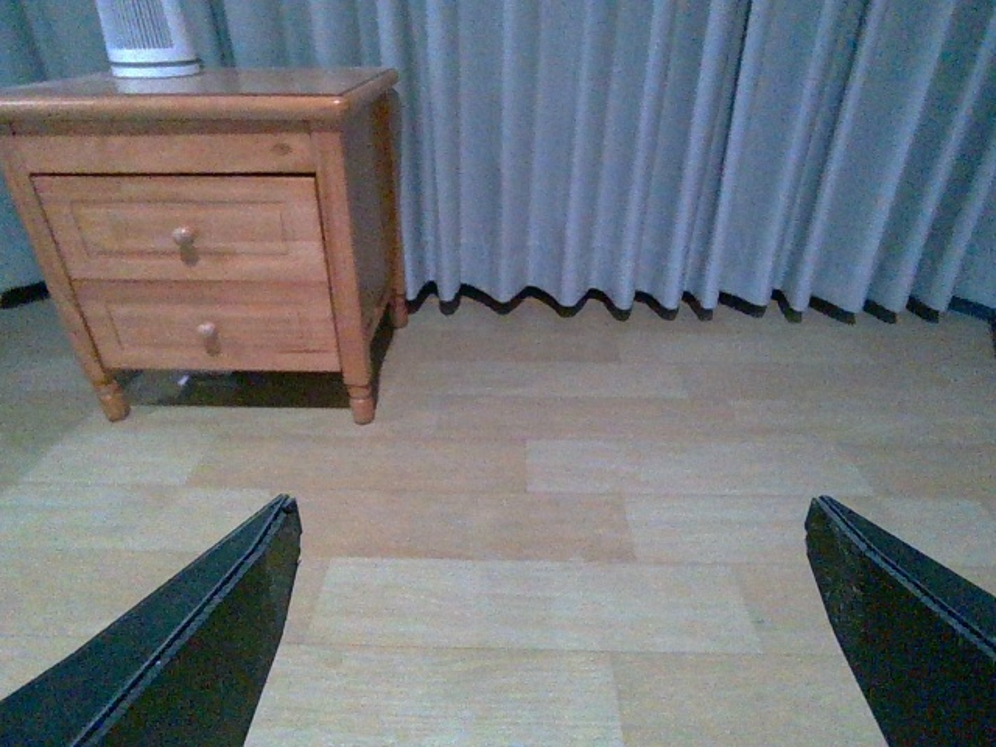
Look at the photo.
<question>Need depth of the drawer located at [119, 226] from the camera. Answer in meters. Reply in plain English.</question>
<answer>The depth of the drawer located at [119, 226] is 0.808 m.</answer>
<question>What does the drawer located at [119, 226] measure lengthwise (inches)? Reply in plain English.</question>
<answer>Measured along its longest side, the drawer located at [119, 226] is about 13.8 in.</answer>
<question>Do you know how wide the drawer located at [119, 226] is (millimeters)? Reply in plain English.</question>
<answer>The drawer located at [119, 226] measures 135 mm across.</answer>
